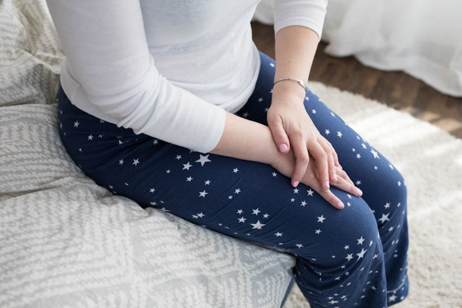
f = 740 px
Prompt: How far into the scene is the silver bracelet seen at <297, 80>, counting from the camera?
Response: Roughly 1.25m

